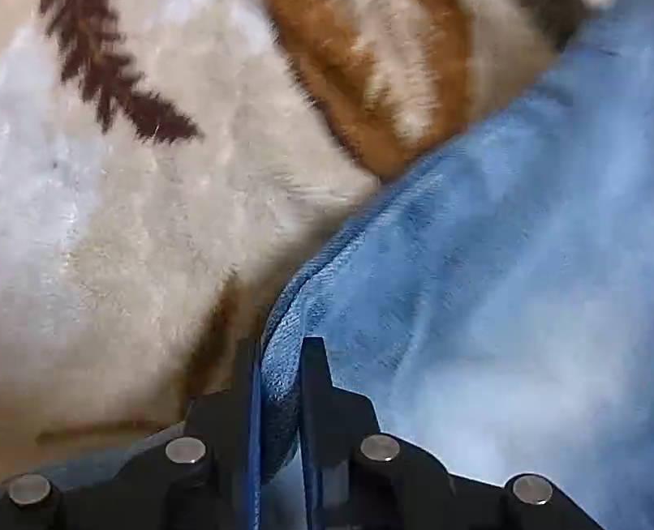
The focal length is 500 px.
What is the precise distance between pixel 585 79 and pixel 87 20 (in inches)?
7.41

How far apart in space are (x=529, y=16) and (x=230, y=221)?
16.6cm

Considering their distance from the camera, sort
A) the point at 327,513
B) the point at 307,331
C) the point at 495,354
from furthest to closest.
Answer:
the point at 495,354
the point at 307,331
the point at 327,513

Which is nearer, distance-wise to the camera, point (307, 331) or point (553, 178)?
point (307, 331)

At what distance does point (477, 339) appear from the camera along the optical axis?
0.458ft

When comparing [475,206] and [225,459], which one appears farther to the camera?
[475,206]

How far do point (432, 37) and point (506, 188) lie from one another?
85 millimetres

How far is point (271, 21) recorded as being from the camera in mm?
178

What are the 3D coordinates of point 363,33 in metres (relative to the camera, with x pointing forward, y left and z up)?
(0.183, -0.016, 0.091)

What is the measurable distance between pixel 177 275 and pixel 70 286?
3.5cm

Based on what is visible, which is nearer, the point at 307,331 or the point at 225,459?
the point at 225,459

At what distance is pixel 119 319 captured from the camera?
14.3 cm

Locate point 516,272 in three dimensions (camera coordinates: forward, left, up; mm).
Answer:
(143, -57, -3)

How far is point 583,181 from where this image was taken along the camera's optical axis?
14.6 cm

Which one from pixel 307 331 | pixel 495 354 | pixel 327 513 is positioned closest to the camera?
pixel 327 513

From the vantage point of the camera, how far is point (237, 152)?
0.532ft

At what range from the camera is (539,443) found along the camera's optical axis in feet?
0.441

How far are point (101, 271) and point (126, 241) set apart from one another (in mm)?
13

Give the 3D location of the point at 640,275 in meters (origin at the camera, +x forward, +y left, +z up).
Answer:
(0.144, -0.106, -0.006)

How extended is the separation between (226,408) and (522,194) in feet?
0.353

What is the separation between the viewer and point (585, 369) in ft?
0.461

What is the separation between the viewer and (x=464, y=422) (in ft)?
0.442

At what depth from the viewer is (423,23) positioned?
0.626 feet
